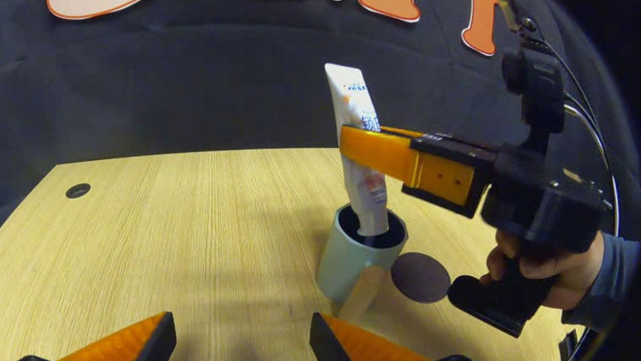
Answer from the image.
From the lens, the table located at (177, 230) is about 32 centimeters away.
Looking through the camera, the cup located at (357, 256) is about 24 centimeters away.
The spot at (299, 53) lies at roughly 47 centimeters from the camera.
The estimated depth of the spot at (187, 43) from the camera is 39 centimeters.
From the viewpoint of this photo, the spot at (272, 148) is 60 centimeters away.
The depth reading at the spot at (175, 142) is 52 centimeters.
